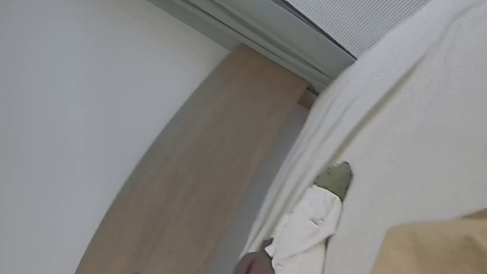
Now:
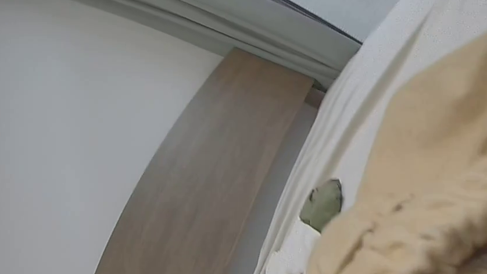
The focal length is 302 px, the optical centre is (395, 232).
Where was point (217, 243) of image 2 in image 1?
[213, 215]
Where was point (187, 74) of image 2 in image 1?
[193, 59]
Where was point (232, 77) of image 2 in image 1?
[237, 71]
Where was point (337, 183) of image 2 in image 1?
[348, 165]
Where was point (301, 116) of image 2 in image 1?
[294, 114]
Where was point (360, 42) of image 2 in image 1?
[354, 57]
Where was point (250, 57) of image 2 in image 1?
[253, 55]
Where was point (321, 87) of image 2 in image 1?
[314, 91]
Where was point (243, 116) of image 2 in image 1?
[244, 106]
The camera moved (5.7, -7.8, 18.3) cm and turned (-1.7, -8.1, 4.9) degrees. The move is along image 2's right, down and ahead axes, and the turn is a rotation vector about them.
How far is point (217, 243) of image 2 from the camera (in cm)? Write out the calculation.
Same point in image 1: (213, 215)
Lens distortion: too large to triangulate
Depth ≈ 87.9 cm
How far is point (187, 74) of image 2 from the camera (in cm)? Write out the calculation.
Same point in image 1: (193, 59)
Lens distortion: too large to triangulate
Depth ≈ 102.3 cm
